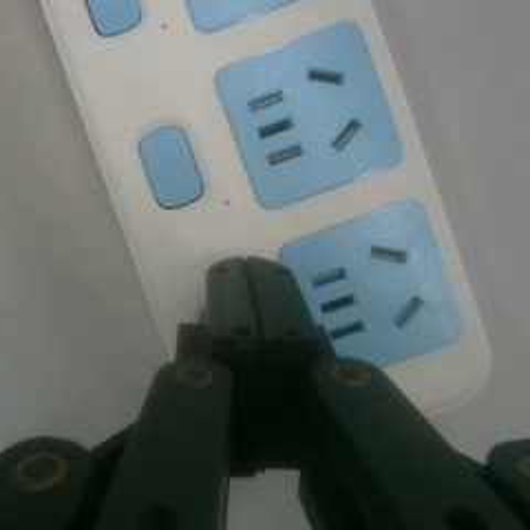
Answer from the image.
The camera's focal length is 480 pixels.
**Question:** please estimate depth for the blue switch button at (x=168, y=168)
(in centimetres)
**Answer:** 10.9 centimetres

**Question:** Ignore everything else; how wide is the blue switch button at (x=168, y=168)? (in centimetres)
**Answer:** 1.2 centimetres

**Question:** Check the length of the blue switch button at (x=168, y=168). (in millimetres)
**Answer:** 18 millimetres

